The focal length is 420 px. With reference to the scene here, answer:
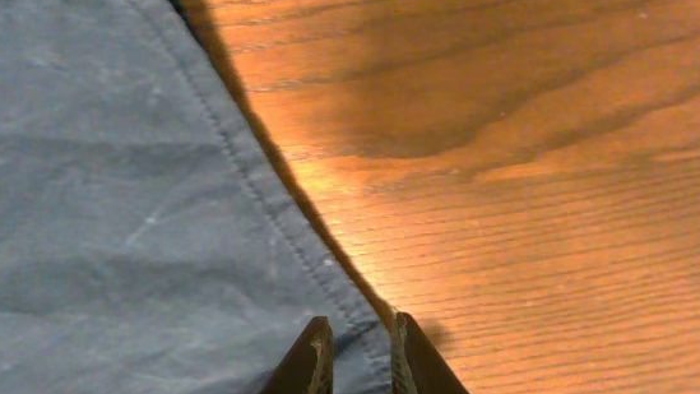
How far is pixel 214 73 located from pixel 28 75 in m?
0.076

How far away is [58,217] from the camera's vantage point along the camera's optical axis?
17.6cm

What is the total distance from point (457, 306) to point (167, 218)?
129mm

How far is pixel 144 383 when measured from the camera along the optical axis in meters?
0.183

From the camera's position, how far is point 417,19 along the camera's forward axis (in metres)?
0.167

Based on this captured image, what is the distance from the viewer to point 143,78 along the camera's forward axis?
17.0 centimetres

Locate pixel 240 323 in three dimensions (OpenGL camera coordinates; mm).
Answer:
(-47, -55, -180)

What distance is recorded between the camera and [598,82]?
0.169 meters

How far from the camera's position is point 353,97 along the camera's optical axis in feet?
0.559

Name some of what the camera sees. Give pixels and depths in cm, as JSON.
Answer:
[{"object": "shorts", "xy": [96, 223], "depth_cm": 17.6}]

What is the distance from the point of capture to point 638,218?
0.174 metres

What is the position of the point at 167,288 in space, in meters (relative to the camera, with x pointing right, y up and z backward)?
(-0.078, -0.039, -0.179)

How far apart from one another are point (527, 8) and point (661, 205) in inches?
4.02

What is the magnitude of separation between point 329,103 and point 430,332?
4.21 inches

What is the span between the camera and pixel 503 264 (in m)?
0.177
